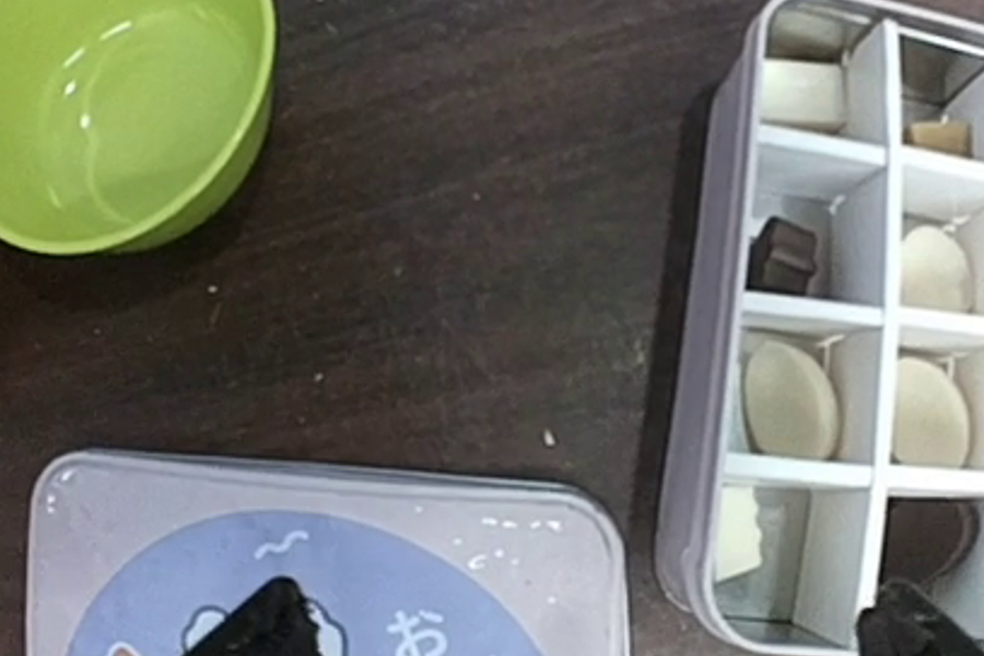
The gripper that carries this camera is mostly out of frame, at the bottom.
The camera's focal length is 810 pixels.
The separation between the fingertips and the chocolate at (782, 268) measures 150 mm.
